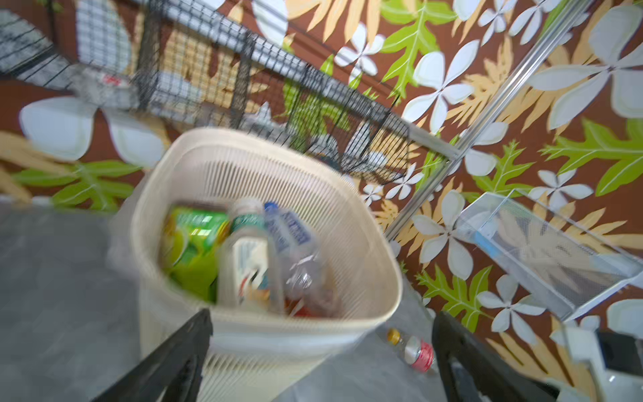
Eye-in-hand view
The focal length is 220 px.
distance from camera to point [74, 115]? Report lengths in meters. 0.365 m.
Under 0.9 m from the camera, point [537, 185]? Yep.
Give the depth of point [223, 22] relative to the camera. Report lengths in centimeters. 32.8 cm.
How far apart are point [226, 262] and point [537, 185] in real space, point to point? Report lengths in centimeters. 74.6 cm.
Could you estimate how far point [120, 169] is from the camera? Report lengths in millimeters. 439 mm.
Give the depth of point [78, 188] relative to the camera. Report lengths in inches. 17.1 in.
